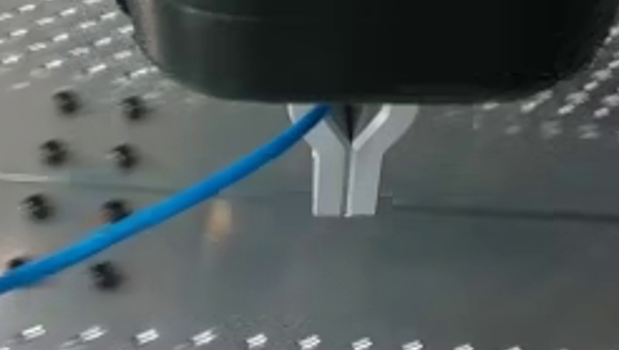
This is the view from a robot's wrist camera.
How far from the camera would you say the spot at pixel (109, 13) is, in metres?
About 0.393 metres from the camera.
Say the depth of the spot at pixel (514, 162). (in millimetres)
It's 370 millimetres away.
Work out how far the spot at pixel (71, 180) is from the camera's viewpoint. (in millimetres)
Somewhere near 320 millimetres.
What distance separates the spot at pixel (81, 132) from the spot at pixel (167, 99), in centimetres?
4.4 centimetres
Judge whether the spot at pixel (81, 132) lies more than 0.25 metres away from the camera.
yes
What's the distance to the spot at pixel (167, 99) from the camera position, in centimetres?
35.9 centimetres or so.
